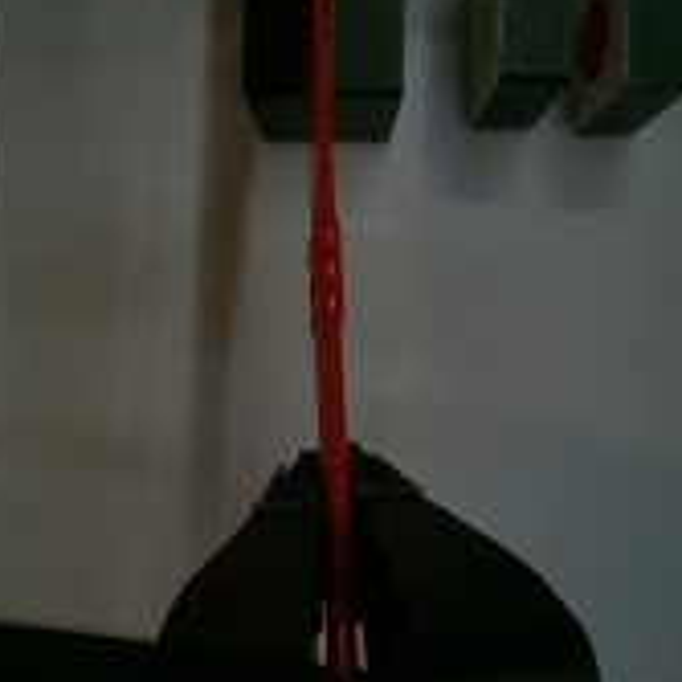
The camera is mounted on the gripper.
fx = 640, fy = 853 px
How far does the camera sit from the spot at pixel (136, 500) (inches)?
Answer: 8.5 in
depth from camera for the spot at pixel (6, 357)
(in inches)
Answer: 8.5 in
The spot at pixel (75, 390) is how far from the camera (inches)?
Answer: 8.5 in
